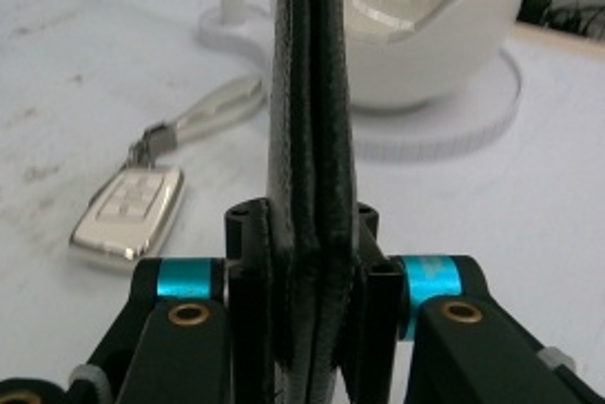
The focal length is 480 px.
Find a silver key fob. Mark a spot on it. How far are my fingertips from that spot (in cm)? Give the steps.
Where the fingertips would meet: pixel (296, 294), depth ≈ 11.2 cm
Silver key fob: pixel (127, 223), depth ≈ 22.9 cm
Ahead = object depth - fingertip depth = 22.9 - 11.2 = 11.7 cm
Right of the fingertips ≈ -7.1 cm
Down from the fingertips ≈ -2.7 cm
Total distance = √(ahead² + right² + down²) = √(11.7² + (-7.1)² + (-2.7)²) = 13.9 cm
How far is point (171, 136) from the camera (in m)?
0.288
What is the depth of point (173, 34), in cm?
40.9
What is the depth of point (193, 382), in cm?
6.1
